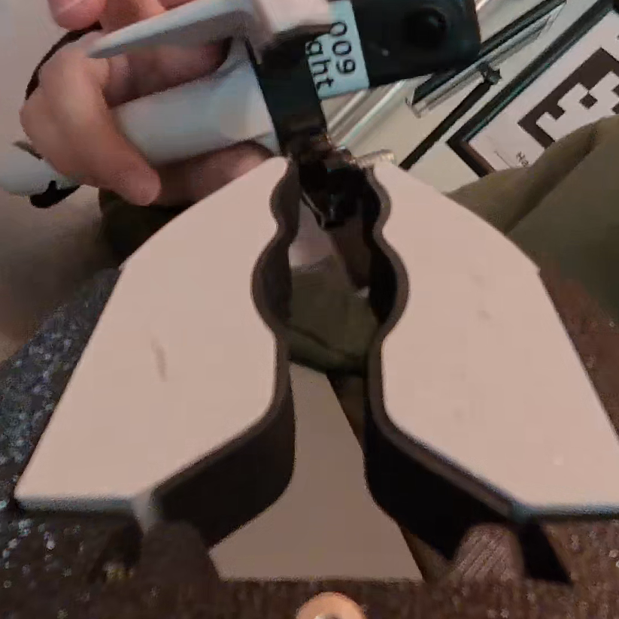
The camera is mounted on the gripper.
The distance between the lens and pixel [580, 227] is 38.7 centimeters.
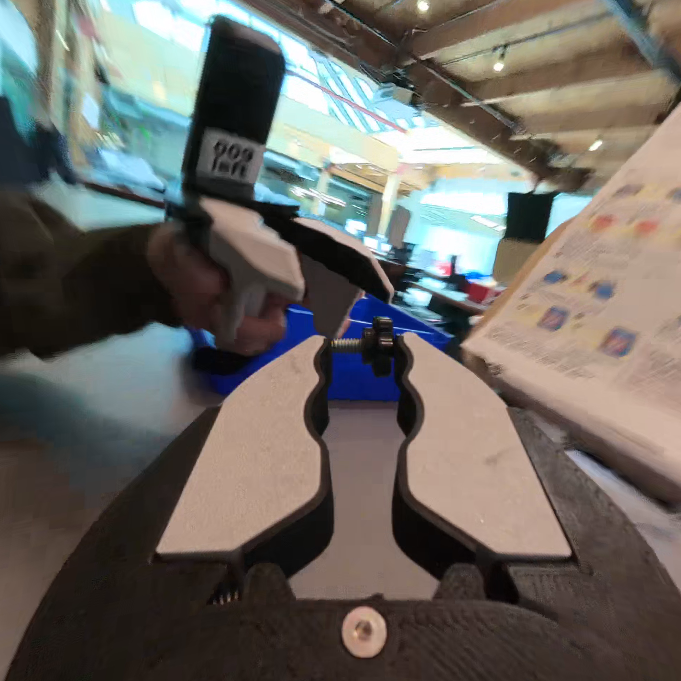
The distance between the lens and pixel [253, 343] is 25.4 centimeters.
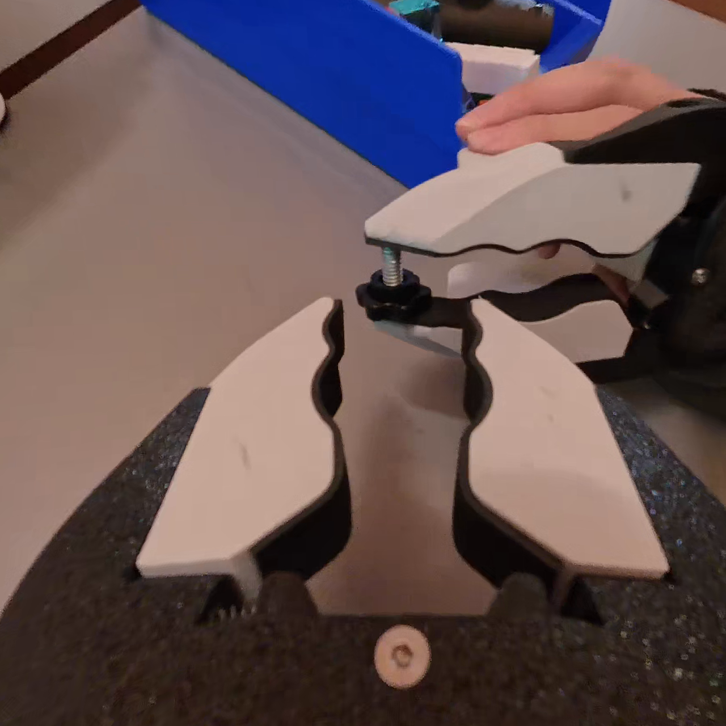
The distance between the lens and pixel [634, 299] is 15.4 centimeters.
